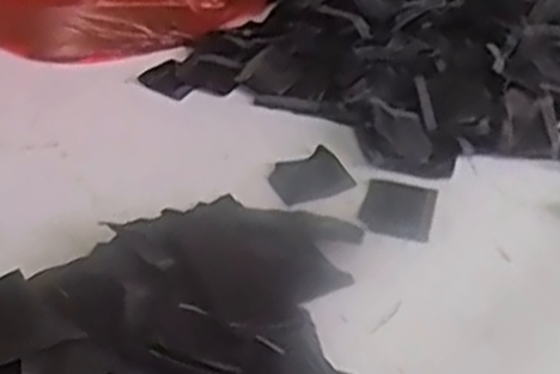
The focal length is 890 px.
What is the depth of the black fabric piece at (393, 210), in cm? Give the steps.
Opposite edges: (361, 203), (433, 216)
Physical size ≈ 5.0 cm
Apparent size = √((433 − 361)² + (216 − 203)²) = 73 px
Distance from the camera = focal length × physical size ÷ apparent size = 890 × 5.0 ÷ 73 = 61.0 cm
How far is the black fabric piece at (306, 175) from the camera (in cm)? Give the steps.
Opposite edges: (274, 192), (342, 164)
Physical size ≈ 5.3 cm
Apparent size = √((342 − 274)² + (192 − 164)²) = 74 px
Distance from the camera = focal length × physical size ÷ apparent size = 890 × 5.3 ÷ 74 = 63.7 cm
